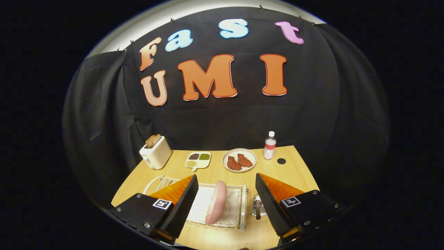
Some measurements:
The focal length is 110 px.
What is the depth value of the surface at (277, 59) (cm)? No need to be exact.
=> 45 centimeters.
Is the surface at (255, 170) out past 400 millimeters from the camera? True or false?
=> True.
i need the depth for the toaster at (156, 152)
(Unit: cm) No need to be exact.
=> 55 centimeters.
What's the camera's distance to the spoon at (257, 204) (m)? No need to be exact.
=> 0.30 meters.
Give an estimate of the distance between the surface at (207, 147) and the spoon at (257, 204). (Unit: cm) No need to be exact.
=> 62 centimeters.
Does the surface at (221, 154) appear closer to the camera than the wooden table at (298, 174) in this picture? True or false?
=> False.
